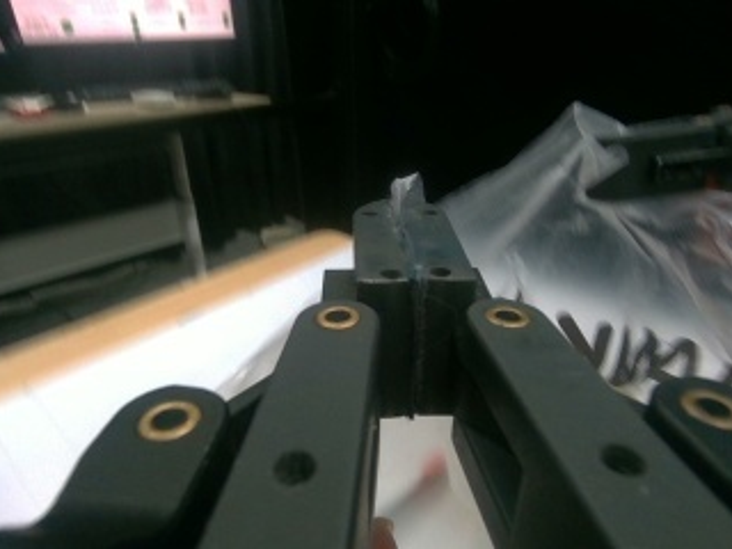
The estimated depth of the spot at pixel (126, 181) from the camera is 1616 mm.
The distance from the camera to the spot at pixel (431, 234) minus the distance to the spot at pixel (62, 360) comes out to -323 mm.
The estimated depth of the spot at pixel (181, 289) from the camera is 542 mm.
